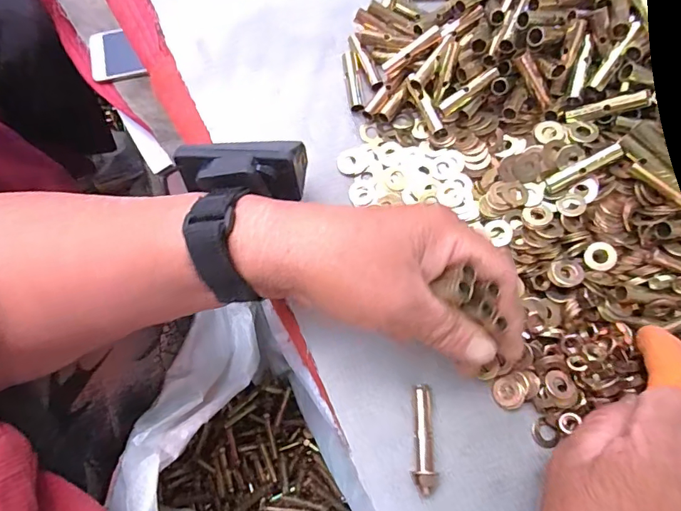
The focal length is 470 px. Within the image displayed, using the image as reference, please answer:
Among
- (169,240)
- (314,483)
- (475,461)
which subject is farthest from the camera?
(314,483)

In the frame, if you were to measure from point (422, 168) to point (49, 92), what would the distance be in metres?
0.540

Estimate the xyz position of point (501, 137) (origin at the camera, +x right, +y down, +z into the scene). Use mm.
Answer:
(102, -75, 300)

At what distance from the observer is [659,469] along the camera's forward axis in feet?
0.643

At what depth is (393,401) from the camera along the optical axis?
0.271 m

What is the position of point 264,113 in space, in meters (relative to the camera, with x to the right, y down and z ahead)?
(-0.053, -0.098, 0.325)

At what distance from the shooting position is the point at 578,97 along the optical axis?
28.6cm

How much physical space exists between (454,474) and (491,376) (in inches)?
2.29

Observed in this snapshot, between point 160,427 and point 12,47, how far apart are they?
523mm

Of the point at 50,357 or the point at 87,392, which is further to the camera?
the point at 87,392

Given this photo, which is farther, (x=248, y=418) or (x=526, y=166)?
(x=248, y=418)

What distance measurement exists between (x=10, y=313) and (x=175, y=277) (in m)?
0.096

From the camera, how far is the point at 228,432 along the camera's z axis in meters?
0.592

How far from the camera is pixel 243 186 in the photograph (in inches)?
9.61

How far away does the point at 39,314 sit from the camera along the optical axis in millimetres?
250

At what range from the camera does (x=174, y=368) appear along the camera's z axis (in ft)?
1.289

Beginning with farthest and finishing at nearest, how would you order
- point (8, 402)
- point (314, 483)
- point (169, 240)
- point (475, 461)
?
point (314, 483) → point (8, 402) → point (475, 461) → point (169, 240)

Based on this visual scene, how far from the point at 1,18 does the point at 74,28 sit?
0.294 feet

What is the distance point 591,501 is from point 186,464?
1.750ft

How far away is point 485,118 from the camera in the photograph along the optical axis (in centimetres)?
31.0

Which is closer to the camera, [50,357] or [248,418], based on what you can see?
[50,357]

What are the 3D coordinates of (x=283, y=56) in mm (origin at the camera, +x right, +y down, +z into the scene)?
(-40, -142, 336)

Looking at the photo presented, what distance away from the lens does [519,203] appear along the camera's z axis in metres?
0.284
